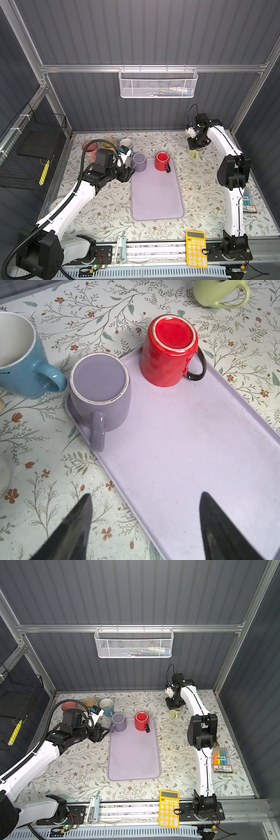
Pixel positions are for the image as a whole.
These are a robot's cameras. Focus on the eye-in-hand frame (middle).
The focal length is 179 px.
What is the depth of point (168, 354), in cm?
26.3
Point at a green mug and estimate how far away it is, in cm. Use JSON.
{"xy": [213, 289], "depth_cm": 37.6}
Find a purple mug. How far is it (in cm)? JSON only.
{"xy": [100, 388], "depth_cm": 22.3}
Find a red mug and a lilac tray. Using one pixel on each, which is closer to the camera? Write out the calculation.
Red mug: at (168, 352), depth ≈ 26.3 cm
Lilac tray: at (208, 448), depth ≈ 30.0 cm
Depths: 26.3 < 30.0
Closer to the camera: red mug
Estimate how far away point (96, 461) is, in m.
0.27
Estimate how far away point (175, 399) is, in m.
0.33
